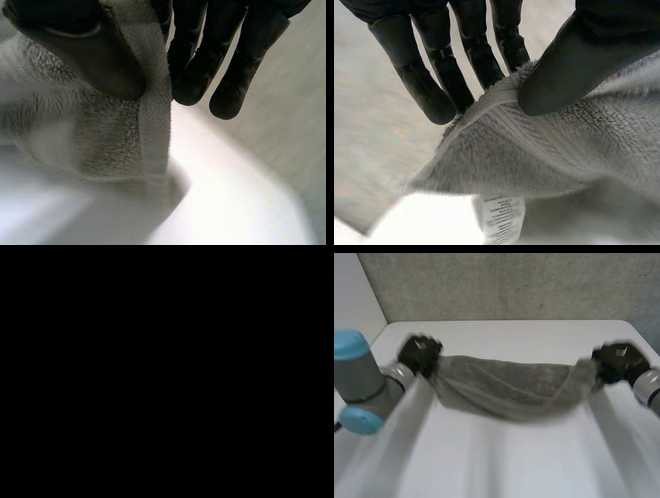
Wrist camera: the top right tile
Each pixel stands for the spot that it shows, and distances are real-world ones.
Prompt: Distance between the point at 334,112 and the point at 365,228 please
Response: 0.318 m

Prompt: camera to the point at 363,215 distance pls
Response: 0.537 m

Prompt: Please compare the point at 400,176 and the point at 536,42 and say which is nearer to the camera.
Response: The point at 400,176

